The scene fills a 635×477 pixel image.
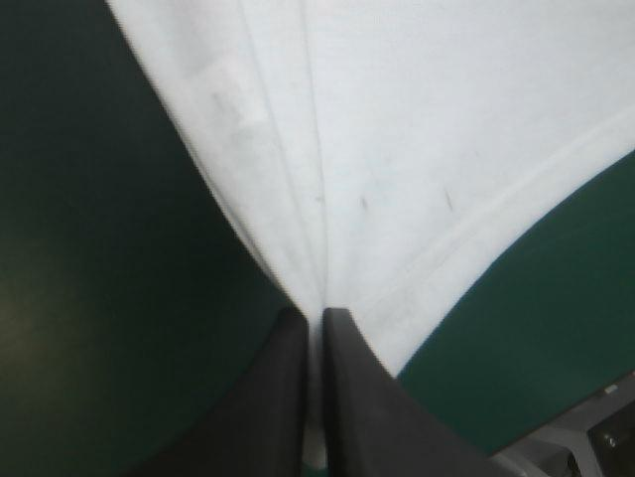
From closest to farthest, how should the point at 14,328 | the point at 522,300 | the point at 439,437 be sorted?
1. the point at 439,437
2. the point at 14,328
3. the point at 522,300

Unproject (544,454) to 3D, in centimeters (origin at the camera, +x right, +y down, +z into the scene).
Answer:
(20.1, 21.0, 43.3)

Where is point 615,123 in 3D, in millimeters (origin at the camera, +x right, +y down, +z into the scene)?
(161, -48, 264)

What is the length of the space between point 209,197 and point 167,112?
0.140 ft

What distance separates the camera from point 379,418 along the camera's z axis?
7.2 cm

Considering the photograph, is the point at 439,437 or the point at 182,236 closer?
the point at 439,437

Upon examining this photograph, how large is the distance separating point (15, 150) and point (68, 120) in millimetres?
25

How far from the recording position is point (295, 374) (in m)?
0.087

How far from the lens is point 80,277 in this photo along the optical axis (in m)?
0.221

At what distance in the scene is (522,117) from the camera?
0.816ft

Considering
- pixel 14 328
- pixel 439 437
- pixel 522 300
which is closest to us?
pixel 439 437

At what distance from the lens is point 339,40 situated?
0.720 ft

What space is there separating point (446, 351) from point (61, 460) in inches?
7.60

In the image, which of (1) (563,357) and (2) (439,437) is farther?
(1) (563,357)

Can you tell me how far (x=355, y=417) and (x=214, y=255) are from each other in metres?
0.169

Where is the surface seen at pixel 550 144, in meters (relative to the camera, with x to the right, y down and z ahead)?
(0.122, -0.036, 0.255)

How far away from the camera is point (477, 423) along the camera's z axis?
270mm

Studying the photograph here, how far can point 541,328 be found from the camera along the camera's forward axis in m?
0.273

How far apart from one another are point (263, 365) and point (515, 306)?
0.217 m

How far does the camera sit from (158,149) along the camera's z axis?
0.223 metres

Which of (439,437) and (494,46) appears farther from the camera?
(494,46)

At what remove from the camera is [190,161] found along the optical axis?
0.226m

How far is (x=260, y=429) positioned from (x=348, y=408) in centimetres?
1.4
